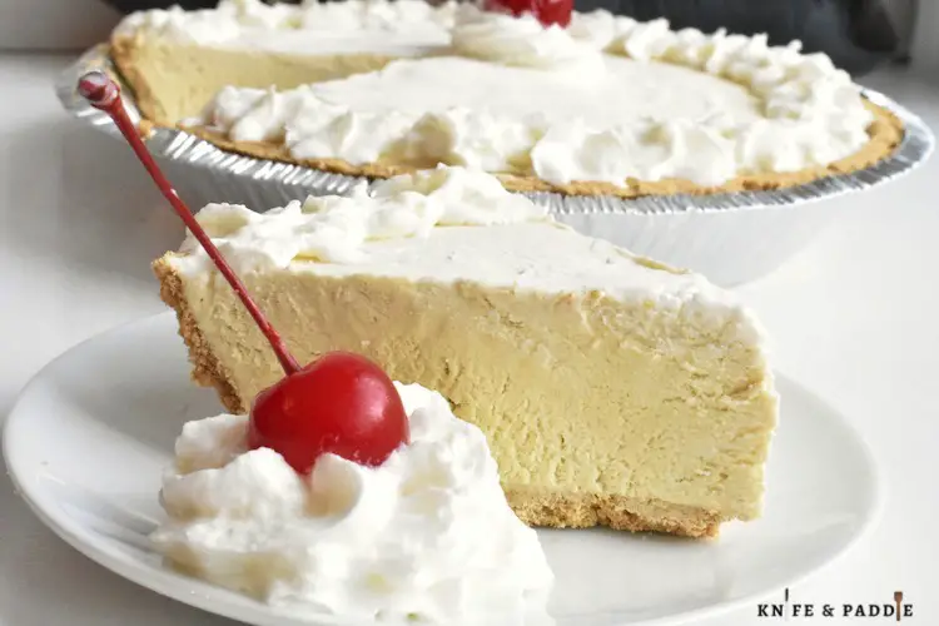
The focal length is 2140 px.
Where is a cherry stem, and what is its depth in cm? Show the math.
Pixel: (115, 110)
Edges: (88, 73), (296, 371)
Apparent span = √((296 - 88)² + (371 - 73)²) = 363 px
Physical span ≈ 5.1 cm
Distance = focal length · physical span / apparent span = 2140 · 5.1 / 363 = 30.1 cm
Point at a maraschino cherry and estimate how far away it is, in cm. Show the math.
Pixel: (303, 395)
Edges: (82, 79), (367, 462)
Apparent span = √((367 - 82)² + (462 - 79)²) = 477 px
Physical span ≈ 6.5 cm
Distance = focal length · physical span / apparent span = 2140 · 6.5 / 477 = 29.2 cm
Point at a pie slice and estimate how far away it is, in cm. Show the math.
Pixel: (505, 342)
Edges: (189, 242), (770, 437)
Apparent span = √((770 - 189)² + (437 - 242)²) = 613 px
Physical span ≈ 9.7 cm
Distance = focal length · physical span / apparent span = 2140 · 9.7 / 613 = 33.9 cm
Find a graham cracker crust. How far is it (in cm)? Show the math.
Pixel: (518, 498)
Edges: (163, 298), (714, 533)
Apparent span = √((714 - 163)² + (533 - 298)²) = 599 px
Physical span ≈ 9.4 cm
Distance = focal length · physical span / apparent span = 2140 · 9.4 / 599 = 33.6 cm
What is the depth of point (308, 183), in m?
0.415
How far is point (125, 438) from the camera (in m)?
0.333
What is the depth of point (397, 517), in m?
0.289
